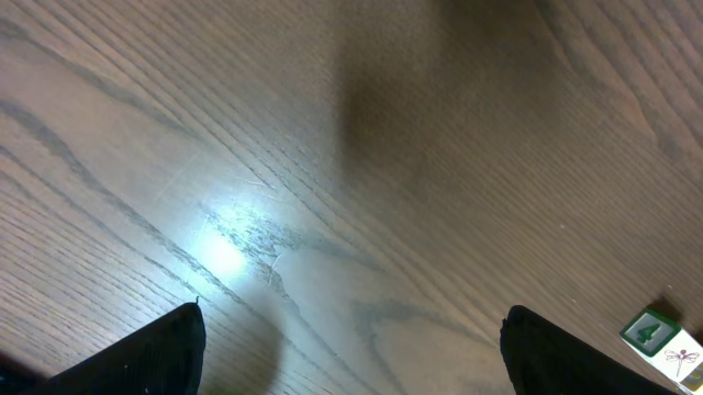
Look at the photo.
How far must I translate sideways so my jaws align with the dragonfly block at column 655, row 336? 211 millimeters right to line up with the dragonfly block at column 655, row 336.
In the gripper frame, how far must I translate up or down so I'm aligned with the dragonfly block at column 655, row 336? Moving 123 millimeters down aligns it.
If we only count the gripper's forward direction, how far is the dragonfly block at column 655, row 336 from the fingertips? Still 109 millimeters.
